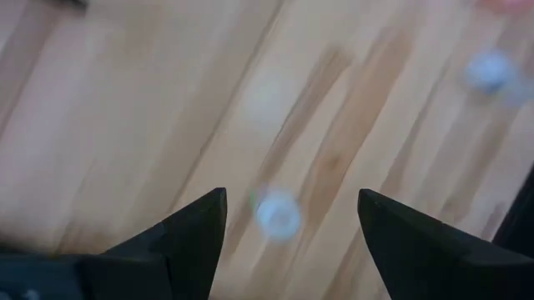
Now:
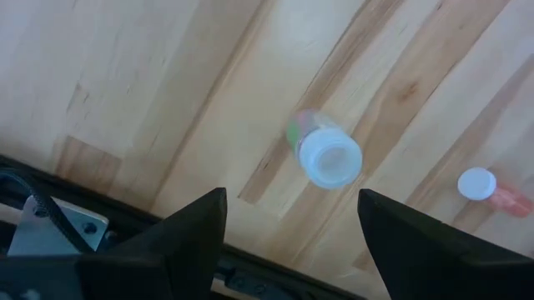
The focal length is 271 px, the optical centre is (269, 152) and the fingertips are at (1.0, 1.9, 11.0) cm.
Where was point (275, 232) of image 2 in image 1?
[250, 279]
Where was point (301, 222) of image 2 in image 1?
[271, 268]
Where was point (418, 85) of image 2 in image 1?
[341, 156]
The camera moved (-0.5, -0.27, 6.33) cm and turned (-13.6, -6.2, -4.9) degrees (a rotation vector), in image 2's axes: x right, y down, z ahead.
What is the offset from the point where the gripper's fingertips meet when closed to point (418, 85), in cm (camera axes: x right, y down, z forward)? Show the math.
Same point in image 1: (341, 156)
Lens distortion: small
Without the rotation = (341, 156) rotated by (13.6, 6.2, 4.9) degrees = (378, 98)
Disparity in x = 378 - 418 = -40 px
Pixels from centre = 378 - 269 = 109 px
Depth = (focal length * move right - pixels from centre * move ahead) / disparity = (271 * (-0.5) - 109 * 6.33) / (-40) = (-135.5 - 689.97) / (-40) = -825.47 / (-40) = 20.6 cm
Right of the camera = (x - centre x) * depth / focal length = (418 - 269) * 20.6 / 271 = 11.3 cm
Down from the camera = (y - centre y) * depth / focal length = (85 - 152) * 20.6 / 271 = -5.1 cm
From the fingertips = (right, down, depth) - fingertips = (11.3, -5.1, 20.6) - (1.0, 1.9, 11.0) = (10.3, -7.0, 9.6) cm
Between the fingers? no
